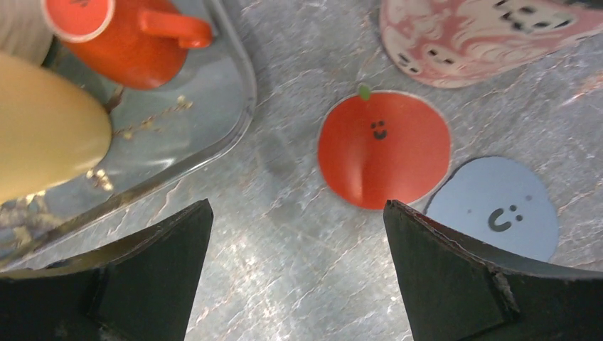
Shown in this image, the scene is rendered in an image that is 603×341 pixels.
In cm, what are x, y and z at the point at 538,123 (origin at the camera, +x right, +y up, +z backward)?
(15.0, 3.0, -19.1)

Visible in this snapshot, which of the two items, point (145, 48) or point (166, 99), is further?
point (166, 99)

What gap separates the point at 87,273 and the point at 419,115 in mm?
188

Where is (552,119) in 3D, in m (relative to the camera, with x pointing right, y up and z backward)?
(0.157, 0.032, -0.190)

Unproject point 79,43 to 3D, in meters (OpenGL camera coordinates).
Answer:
(-0.110, 0.064, -0.152)

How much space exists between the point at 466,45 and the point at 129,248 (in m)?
0.139

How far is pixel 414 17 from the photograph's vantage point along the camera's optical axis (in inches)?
5.45

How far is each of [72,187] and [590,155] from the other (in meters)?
0.346

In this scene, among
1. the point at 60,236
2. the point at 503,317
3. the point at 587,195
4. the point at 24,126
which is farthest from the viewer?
the point at 60,236

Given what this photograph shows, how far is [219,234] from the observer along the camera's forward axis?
0.710 ft

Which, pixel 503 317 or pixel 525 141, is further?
pixel 525 141

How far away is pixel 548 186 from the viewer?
0.635 feet

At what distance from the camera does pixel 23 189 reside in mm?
155

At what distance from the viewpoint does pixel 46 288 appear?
54 millimetres

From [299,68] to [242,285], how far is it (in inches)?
6.11

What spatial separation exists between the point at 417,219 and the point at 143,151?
0.184 m

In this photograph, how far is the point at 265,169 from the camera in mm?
209

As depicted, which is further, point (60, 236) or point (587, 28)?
point (60, 236)

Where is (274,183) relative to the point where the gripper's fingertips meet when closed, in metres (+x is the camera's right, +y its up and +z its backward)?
(-0.016, 0.009, -0.060)

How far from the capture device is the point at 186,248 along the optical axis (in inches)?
4.59

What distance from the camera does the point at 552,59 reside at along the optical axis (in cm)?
18.7

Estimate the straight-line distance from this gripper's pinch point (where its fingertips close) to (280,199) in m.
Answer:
0.062

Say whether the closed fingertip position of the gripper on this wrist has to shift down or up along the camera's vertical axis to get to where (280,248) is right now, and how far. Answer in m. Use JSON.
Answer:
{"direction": "down", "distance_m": 0.036}

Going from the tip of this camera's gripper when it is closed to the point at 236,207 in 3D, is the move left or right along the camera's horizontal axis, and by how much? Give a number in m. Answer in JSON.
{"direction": "left", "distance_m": 0.043}

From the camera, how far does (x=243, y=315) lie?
0.220m

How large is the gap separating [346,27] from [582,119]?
0.157 meters

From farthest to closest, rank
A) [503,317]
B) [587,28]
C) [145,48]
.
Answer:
[145,48]
[587,28]
[503,317]
